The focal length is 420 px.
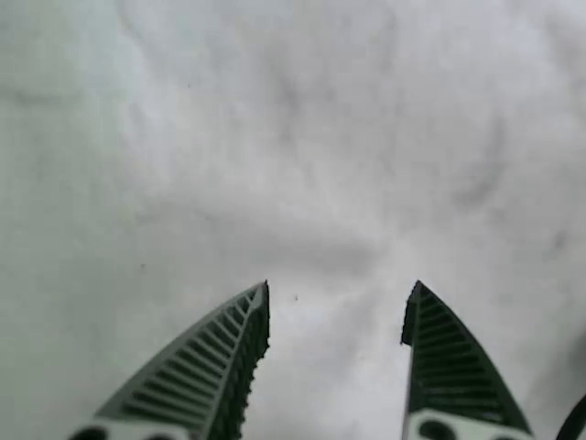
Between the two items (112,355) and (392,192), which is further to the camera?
(112,355)

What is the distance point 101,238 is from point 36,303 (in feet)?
0.11

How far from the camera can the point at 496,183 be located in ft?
0.38

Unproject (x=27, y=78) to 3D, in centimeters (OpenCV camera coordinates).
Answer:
(-7.0, -3.7, 11.4)

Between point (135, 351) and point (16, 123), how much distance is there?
0.08 m

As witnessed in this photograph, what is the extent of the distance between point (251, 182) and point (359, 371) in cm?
7.1

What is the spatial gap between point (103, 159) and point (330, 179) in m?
0.07

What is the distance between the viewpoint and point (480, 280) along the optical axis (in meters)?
0.12

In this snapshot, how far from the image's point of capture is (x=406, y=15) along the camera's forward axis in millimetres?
103

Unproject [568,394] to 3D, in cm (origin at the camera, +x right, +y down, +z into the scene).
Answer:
(9.3, 5.9, 13.7)

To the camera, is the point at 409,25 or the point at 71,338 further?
the point at 71,338

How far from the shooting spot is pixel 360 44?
106 millimetres

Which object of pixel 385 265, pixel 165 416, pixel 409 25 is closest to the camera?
pixel 165 416

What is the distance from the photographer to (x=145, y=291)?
0.13 m

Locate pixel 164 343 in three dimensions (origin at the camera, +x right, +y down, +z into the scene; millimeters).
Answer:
(-40, 42, 138)

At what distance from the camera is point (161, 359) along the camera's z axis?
93mm

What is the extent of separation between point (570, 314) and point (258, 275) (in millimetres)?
96

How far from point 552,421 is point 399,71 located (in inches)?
5.04

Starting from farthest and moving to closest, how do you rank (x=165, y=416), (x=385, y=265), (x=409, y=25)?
(x=385, y=265) → (x=409, y=25) → (x=165, y=416)

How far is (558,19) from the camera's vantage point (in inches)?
3.96

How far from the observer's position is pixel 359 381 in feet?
0.45

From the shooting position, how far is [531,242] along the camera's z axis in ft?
0.39

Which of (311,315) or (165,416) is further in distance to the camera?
(311,315)
